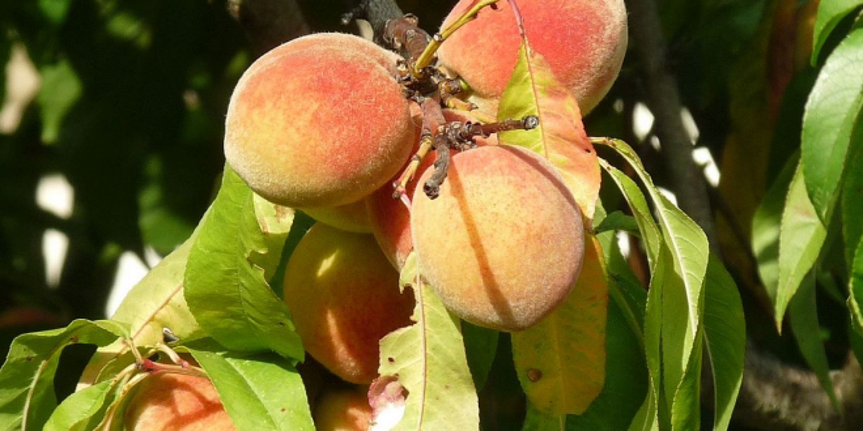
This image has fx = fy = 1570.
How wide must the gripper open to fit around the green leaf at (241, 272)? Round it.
3 cm.
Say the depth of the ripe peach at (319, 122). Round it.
50 cm.
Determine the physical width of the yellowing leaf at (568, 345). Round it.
3 cm.
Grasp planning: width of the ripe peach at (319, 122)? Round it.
6 cm.
